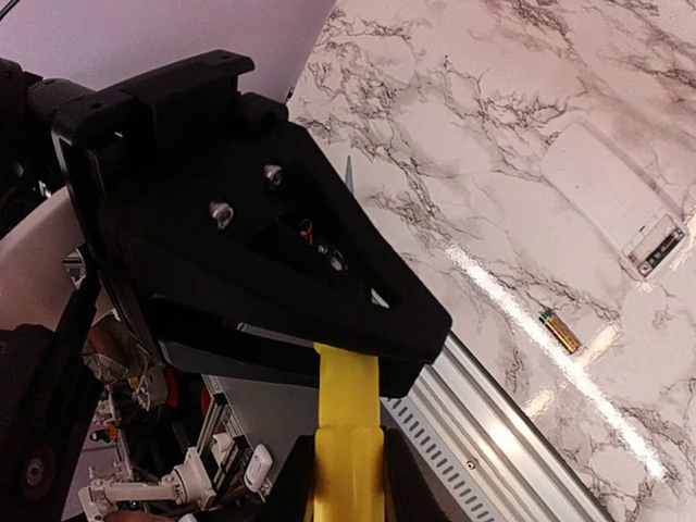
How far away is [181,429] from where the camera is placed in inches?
98.99

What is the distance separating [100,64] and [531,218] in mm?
622

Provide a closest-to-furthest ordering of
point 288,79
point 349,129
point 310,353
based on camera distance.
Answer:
point 310,353 < point 349,129 < point 288,79

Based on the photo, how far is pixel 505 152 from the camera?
0.308 meters

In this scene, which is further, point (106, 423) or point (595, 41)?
point (106, 423)

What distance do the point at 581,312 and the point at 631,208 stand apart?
0.093 metres

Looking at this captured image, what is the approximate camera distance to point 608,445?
22.9 centimetres

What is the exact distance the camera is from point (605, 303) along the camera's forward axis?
0.243 metres

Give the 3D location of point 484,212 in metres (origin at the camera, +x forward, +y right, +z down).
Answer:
(0.326, 0.133, -0.042)

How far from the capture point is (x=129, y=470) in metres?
2.036

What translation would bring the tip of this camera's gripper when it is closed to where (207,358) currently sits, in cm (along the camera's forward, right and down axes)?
(1.1, -4.2, -2.1)

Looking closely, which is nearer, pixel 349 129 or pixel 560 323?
pixel 560 323

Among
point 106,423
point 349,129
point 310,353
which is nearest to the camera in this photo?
point 310,353

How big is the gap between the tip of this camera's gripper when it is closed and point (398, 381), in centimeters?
2.4

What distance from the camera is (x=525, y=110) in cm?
29.0

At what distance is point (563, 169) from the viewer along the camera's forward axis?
0.254 meters

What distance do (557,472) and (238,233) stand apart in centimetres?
34.1

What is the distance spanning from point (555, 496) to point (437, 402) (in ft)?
0.514

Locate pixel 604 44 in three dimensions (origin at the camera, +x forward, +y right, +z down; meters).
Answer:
(0.226, 0.224, -0.181)

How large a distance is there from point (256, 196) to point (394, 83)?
370 millimetres

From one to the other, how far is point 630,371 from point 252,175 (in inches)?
11.90

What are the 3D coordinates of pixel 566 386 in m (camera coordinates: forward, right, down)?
(0.265, 0.191, 0.108)

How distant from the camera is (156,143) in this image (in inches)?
3.22

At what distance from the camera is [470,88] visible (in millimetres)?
330

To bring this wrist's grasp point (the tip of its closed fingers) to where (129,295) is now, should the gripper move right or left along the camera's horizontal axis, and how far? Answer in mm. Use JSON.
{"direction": "left", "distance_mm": 60}

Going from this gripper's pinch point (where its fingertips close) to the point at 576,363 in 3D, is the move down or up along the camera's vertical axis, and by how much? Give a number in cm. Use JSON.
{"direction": "down", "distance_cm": 3.6}
